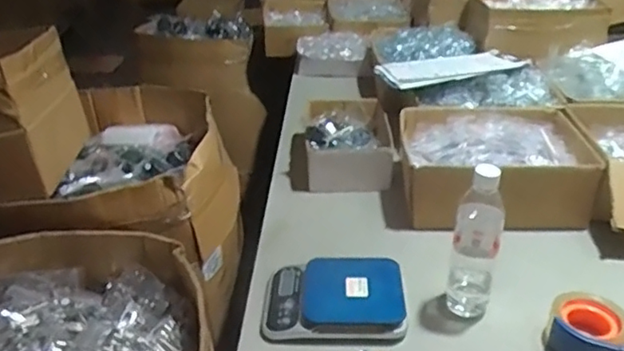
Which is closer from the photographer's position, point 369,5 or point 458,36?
point 458,36

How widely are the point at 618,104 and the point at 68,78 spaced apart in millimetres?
1134

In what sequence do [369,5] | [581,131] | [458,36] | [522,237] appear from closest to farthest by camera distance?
[522,237], [581,131], [458,36], [369,5]

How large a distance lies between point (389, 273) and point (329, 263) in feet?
0.31

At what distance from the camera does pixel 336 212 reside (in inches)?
41.66

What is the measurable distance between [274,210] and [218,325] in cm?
24.8

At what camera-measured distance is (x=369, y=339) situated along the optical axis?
2.560 feet

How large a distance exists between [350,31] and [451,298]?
106.9 cm

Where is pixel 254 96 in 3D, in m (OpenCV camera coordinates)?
(-0.194, -0.265, 1.976)

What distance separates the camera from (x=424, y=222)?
39.94 inches

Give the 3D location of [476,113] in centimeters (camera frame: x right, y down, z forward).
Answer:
(33.6, -12.6, 118.0)

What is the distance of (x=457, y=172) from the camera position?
992mm

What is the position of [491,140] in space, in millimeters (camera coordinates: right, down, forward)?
(343, -68, 1101)

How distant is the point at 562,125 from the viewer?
110.1 cm

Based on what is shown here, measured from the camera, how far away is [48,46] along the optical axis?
3.650 feet

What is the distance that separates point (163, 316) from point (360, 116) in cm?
62.5

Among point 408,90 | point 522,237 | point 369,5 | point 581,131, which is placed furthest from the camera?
point 369,5

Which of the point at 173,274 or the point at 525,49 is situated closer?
the point at 173,274

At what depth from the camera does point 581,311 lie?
2.521 feet

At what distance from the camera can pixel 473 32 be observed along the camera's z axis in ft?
5.17

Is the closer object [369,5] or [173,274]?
[173,274]

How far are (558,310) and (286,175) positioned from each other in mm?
592

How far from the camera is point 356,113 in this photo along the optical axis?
4.220 ft
